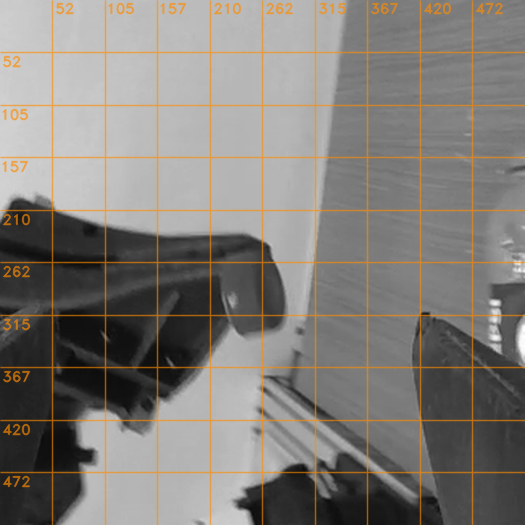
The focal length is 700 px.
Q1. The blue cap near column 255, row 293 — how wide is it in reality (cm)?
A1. Approximately 2.2 centimeters

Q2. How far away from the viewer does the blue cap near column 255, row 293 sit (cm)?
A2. Approximately 23.3 centimeters

